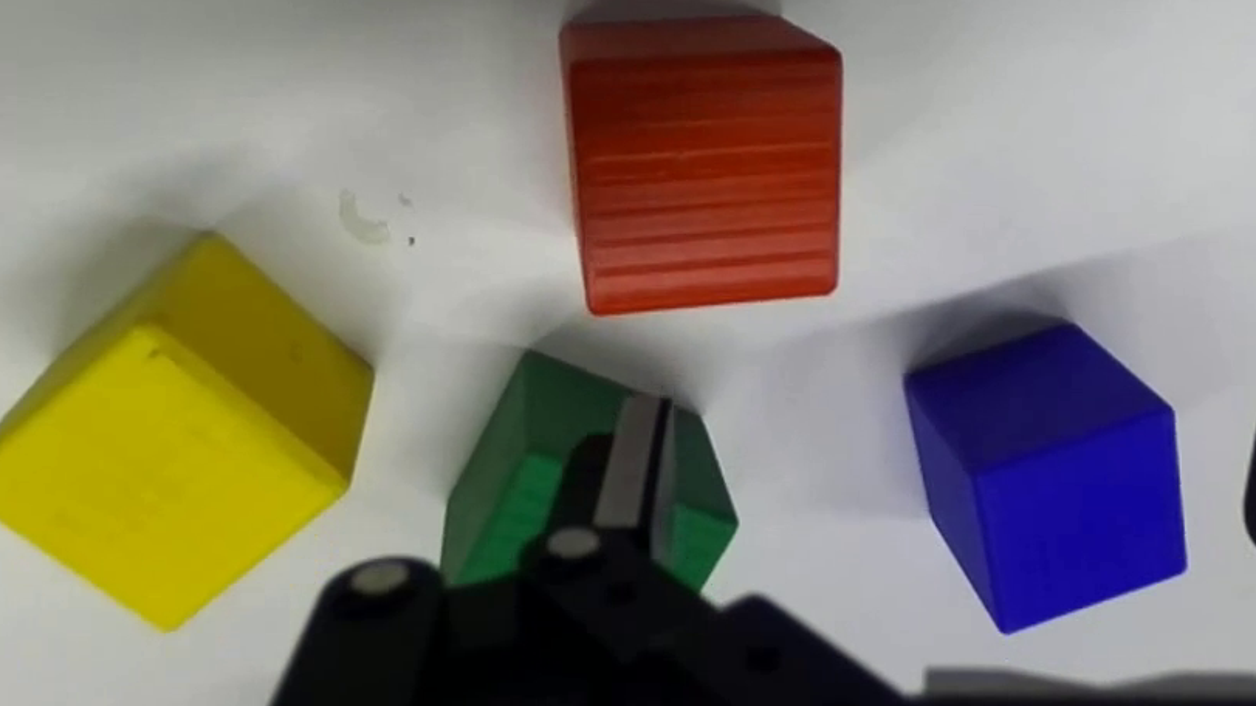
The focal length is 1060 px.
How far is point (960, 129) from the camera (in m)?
0.26
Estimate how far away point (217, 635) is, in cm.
26.9
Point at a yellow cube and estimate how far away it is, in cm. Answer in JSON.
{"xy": [157, 445], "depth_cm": 19.4}
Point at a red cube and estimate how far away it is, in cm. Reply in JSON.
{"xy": [706, 167], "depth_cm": 19.5}
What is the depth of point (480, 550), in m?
0.22
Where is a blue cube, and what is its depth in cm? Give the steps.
Pixel: (1053, 485)
Opposite edges: (1011, 339), (1098, 602)
Size in the image = √((1098 - 1011)² + (602 - 339)²) = 277 px
Physical size ≈ 6.7 cm
Depth = focal length · physical size / size in the image = 1060 · 6.7 / 277 = 25.6 cm
